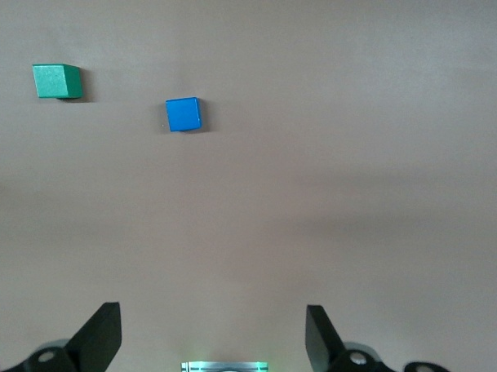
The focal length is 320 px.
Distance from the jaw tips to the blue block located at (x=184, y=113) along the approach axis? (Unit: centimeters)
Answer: About 36.1 cm.
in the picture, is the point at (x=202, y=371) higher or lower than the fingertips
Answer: Lower.
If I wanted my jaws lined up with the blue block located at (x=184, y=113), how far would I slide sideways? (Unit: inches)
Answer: 2.8 in left.
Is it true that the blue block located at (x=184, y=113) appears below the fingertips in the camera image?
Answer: No.
